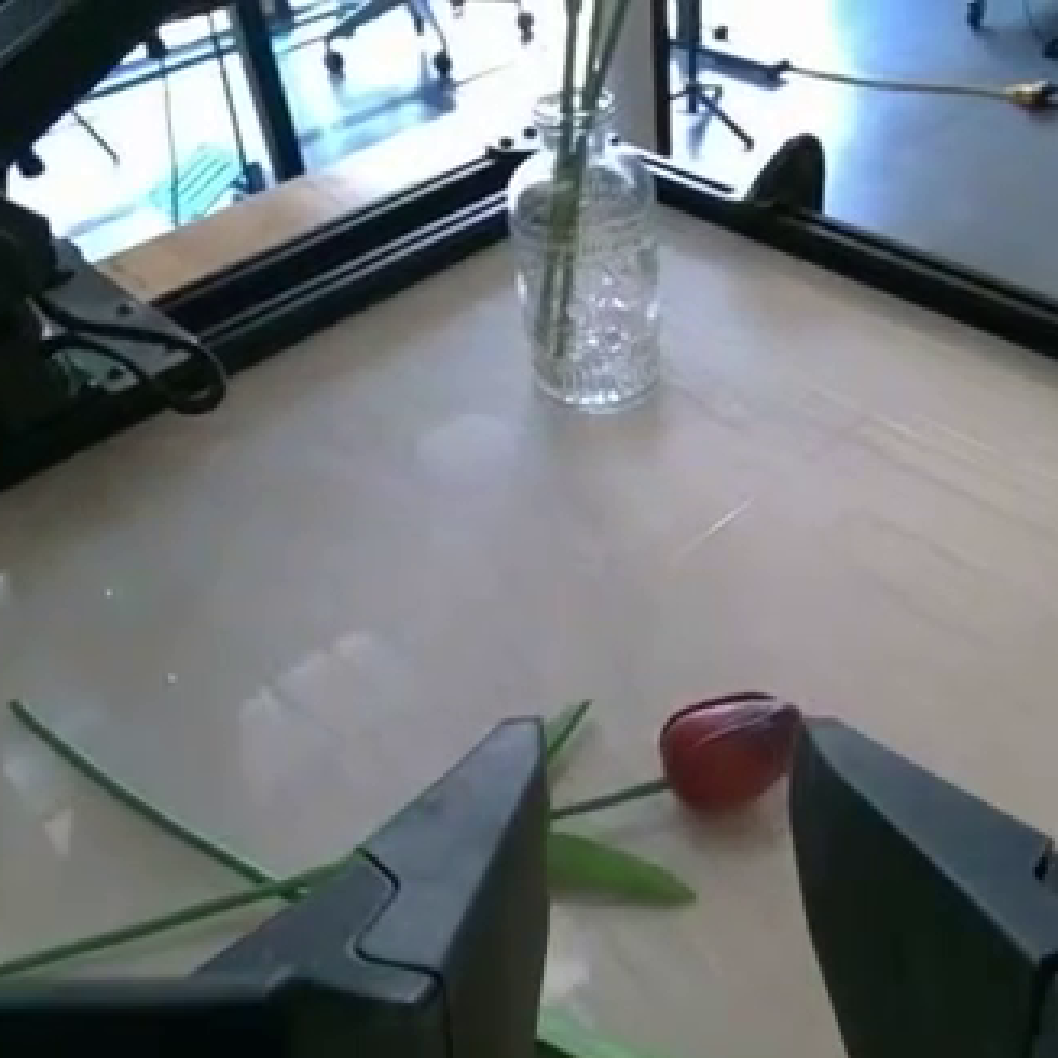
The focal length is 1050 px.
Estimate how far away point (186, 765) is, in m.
0.359
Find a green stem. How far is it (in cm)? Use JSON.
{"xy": [153, 926], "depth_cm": 31.3}
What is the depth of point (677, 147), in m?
2.720
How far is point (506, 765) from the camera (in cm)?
9.0
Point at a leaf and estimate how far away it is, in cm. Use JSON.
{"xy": [590, 868], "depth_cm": 31.3}
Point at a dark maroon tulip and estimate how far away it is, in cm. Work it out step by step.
Location: (726, 739)
Edges: (731, 697), (731, 807)
Span in the image = 807 - 697 = 110 px
True span: about 3.3 cm
Distance = focal length * true span / span in the image = 1050 * 3.3 / 110 = 31.5 cm
